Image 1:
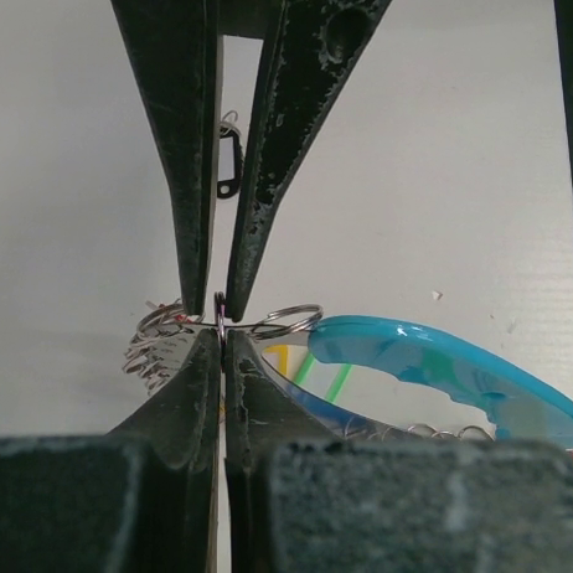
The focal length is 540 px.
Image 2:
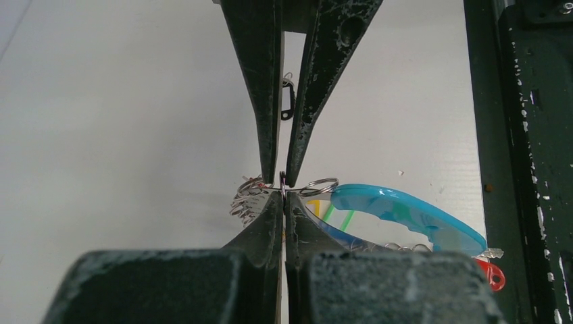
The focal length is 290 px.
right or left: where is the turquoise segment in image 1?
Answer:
right
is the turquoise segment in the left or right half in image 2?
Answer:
right
